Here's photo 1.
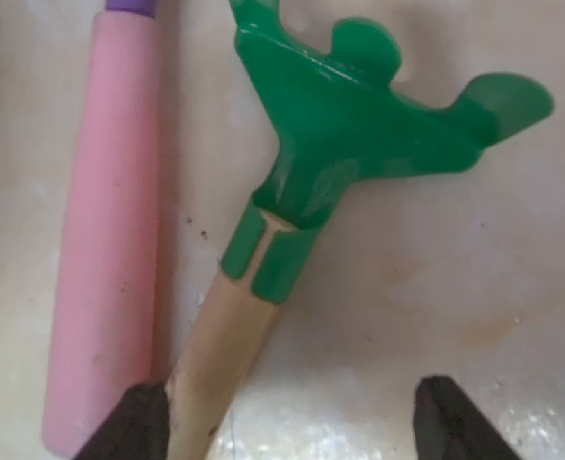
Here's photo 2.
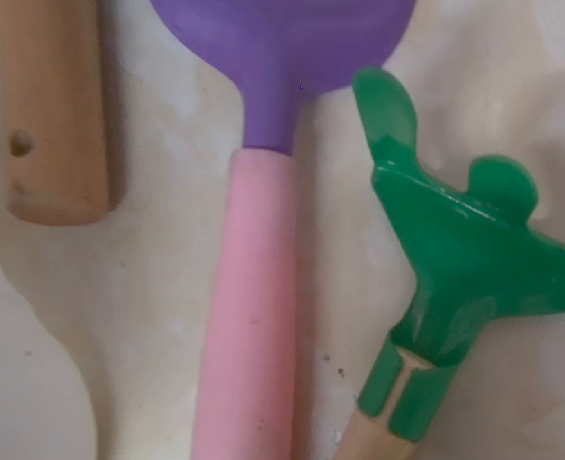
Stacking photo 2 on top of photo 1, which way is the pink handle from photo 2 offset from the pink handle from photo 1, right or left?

right

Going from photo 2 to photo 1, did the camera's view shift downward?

yes

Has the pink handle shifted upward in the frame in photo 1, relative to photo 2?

yes

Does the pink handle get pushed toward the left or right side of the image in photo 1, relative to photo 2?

left

